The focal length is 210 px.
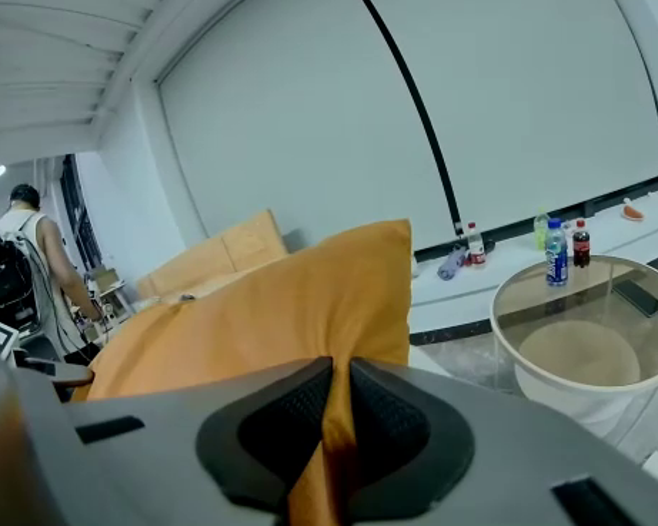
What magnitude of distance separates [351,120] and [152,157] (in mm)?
1561

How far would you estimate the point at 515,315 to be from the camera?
49.4 cm

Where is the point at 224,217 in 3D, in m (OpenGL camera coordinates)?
(-0.769, 0.330, -1.481)

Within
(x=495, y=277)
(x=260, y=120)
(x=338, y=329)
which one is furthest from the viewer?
(x=260, y=120)

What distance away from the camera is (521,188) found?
2.647ft

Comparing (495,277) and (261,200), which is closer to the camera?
(495,277)

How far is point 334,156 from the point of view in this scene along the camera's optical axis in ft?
3.546

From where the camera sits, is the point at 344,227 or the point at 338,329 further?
the point at 344,227

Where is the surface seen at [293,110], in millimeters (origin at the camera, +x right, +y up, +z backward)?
(-213, 869, -1058)

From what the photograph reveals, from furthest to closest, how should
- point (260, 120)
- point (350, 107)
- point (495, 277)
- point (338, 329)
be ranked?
1. point (260, 120)
2. point (350, 107)
3. point (495, 277)
4. point (338, 329)

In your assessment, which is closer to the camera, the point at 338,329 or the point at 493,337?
the point at 338,329

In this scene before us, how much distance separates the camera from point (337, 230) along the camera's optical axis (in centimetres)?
122.9

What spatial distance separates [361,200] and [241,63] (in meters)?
1.224

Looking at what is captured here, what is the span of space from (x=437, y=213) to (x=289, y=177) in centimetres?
86.2

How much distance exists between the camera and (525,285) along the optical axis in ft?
1.819

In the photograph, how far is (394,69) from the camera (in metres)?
0.813

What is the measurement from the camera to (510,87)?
0.643 m

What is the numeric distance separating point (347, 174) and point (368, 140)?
21.2cm

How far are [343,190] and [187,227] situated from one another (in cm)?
125.9

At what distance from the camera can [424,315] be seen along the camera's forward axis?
1040mm

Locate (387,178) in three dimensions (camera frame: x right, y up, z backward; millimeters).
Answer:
(300, 435, -1034)

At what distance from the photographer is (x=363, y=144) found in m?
1.011

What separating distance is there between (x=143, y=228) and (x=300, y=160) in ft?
5.458
